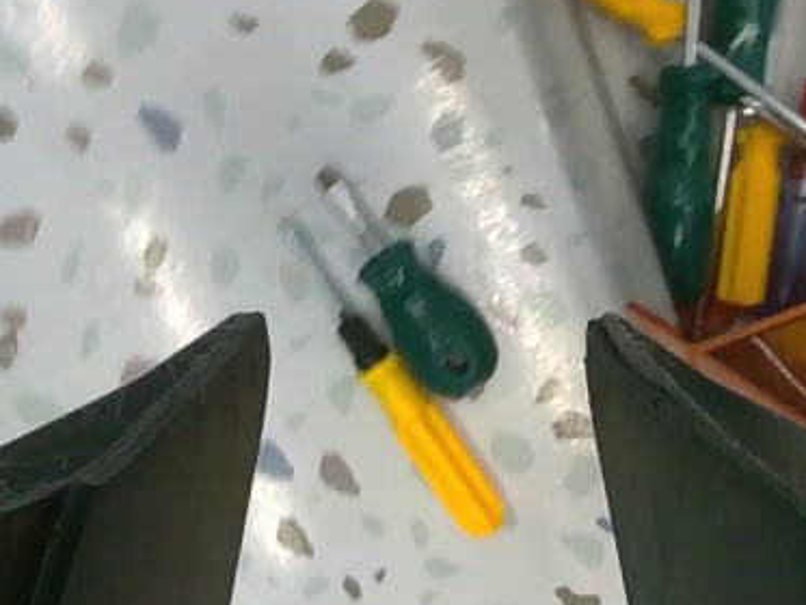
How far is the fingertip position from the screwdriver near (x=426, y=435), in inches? 7.0
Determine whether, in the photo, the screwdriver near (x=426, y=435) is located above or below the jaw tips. below
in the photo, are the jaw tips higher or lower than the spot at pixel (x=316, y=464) higher
